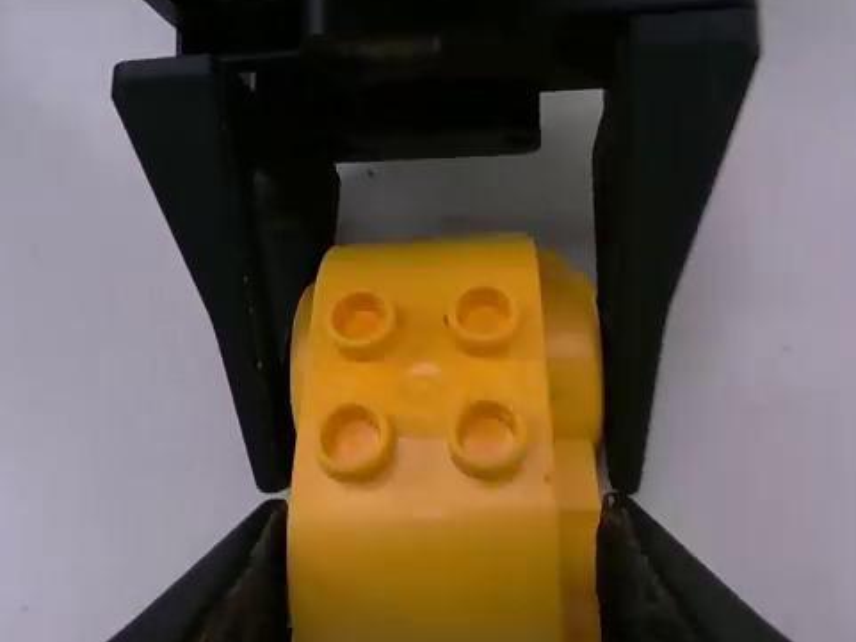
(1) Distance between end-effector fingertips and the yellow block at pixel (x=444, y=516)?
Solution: approx 0.012 m
